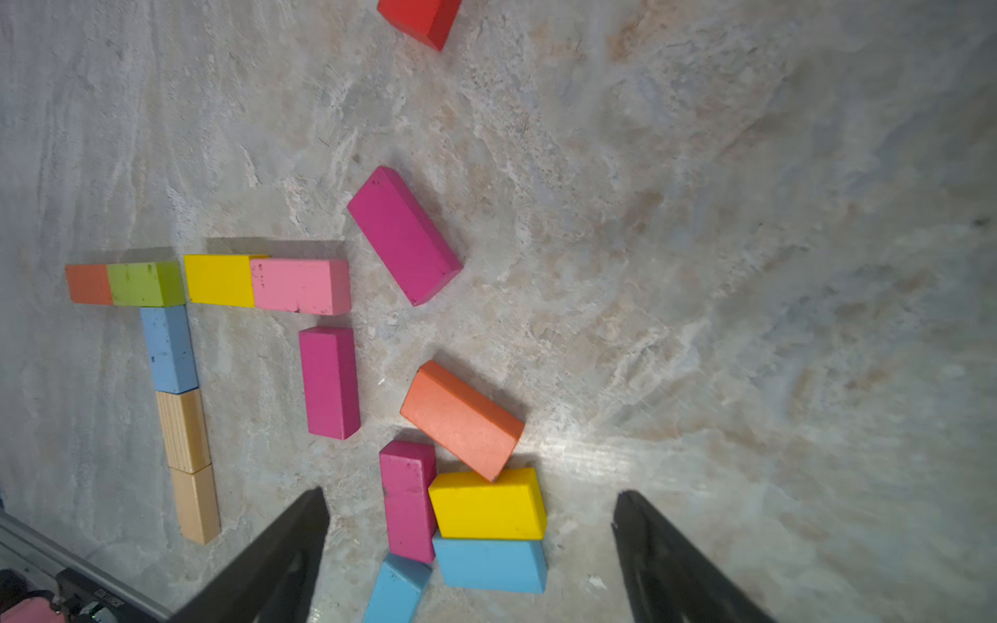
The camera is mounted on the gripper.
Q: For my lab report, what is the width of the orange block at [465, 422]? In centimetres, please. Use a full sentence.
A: The orange block at [465, 422] measures 3.2 cm across.
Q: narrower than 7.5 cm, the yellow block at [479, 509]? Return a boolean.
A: True
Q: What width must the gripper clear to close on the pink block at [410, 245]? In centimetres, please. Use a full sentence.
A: In reality, the pink block at [410, 245] is 3.1 cm wide.
